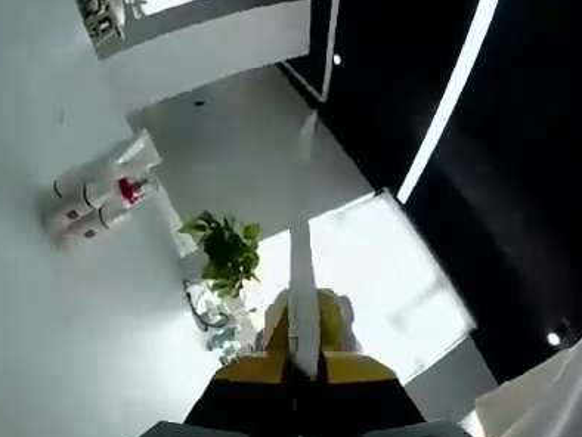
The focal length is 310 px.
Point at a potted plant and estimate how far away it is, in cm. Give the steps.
Position in the image: (229, 244)
Edges: (213, 214), (245, 282)
Size in pixels = √((245 − 213)² + (282 − 214)²) = 75 px
True size ≈ 32.3 cm
Depth = focal length × true size / size in pixels = 310 × 32.3 / 75 = 133.5 cm
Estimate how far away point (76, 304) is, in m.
0.318
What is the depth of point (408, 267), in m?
2.901
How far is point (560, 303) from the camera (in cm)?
189.4
